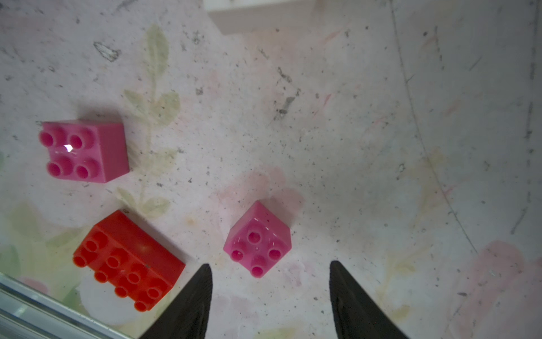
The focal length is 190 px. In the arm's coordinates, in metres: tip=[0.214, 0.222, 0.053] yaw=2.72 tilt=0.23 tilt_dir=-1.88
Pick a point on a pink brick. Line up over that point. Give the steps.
Pink brick: at (257, 238)
Spot straight below the gripper: (270, 248)
Error right in the picture: about -0.008 m
Error up in the picture: about 0.005 m
Picture right, in the arm's axes = (cos(yaw), sin(yaw)) = (cos(2.72), sin(2.72)) = (-0.912, 0.409)
Picture up, in the arm's axes = (-sin(yaw), cos(yaw)) = (-0.409, -0.912)
Move = error right * picture right + error up * picture up = -0.008 * (-0.912, 0.409) + 0.005 * (-0.409, -0.912) = (0.005, -0.008) m
New position = tip + move = (0.214, 0.222) + (0.005, -0.008) = (0.219, 0.214) m
Length of the move = sqrt(0.005^2 + (-0.008)^2) = 0.009 m
Already lined up (within 0.02 m)? 0.009 < 0.02, so yes
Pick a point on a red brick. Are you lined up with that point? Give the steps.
Red brick: at (129, 262)
Spot straight below the gripper: (270, 248)
Error right in the picture: about -0.095 m
Error up in the picture: about -0.017 m
Picture right, in the arm's axes = (cos(yaw), sin(yaw)) = (cos(2.72), sin(2.72)) = (-0.912, 0.409)
Picture up, in the arm's axes = (-sin(yaw), cos(yaw)) = (-0.409, -0.912)
Move = error right * picture right + error up * picture up = -0.095 * (-0.912, 0.409) + (-0.017) * (-0.409, -0.912) = (0.094, -0.023) m
New position = tip + move = (0.214, 0.222) + (0.094, -0.023) = (0.308, 0.199) m
Length of the move = sqrt(0.094^2 + (-0.023)^2) = 0.097 m
Lined up (within 0.02 m)? 0.097 >= 0.02, so no
